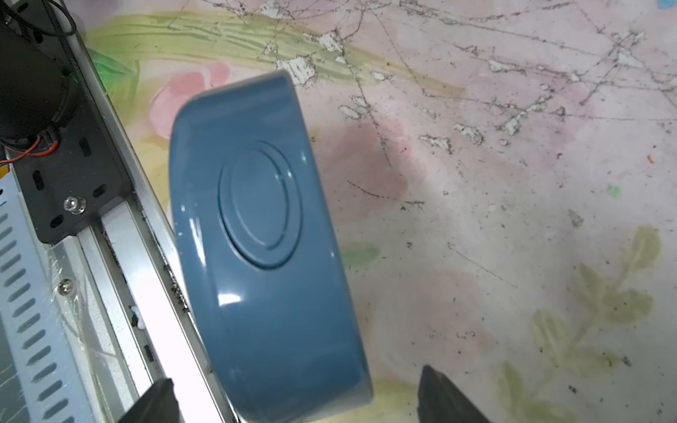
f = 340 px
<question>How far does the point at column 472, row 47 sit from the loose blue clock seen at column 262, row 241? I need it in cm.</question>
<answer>20.5</answer>
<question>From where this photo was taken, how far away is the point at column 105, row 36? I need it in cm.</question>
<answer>24.4</answer>
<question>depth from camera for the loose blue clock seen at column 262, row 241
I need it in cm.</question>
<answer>7.9</answer>
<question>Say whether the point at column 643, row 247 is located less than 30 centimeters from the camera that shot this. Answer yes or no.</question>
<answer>yes</answer>
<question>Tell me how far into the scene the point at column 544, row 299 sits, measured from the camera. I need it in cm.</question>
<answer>19.4</answer>
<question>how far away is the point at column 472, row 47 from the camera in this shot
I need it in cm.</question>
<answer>22.4</answer>
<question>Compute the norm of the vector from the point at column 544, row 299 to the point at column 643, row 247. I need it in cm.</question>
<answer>5.6</answer>
